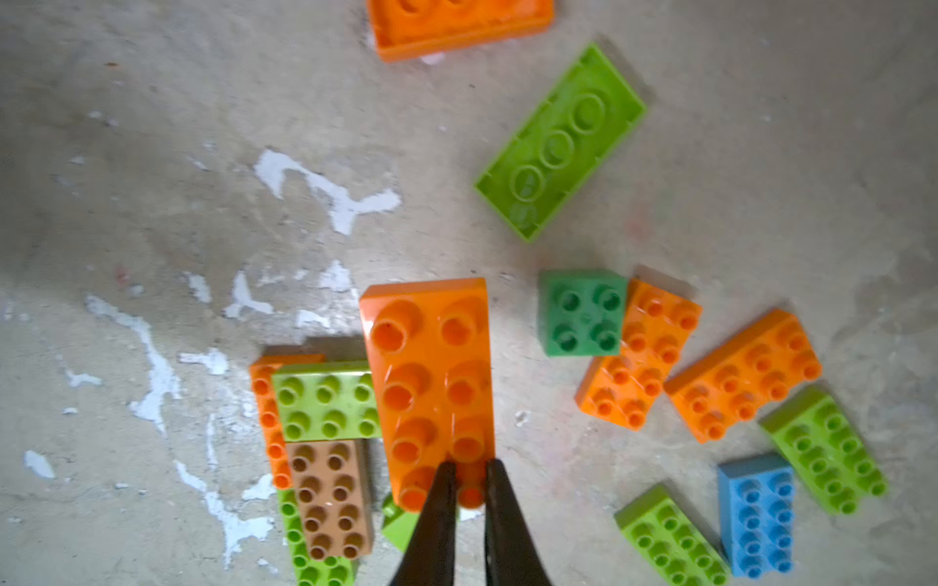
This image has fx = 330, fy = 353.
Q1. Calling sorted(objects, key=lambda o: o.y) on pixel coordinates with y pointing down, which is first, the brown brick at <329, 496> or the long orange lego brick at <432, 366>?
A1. the long orange lego brick

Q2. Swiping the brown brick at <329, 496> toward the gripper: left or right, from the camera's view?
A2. right

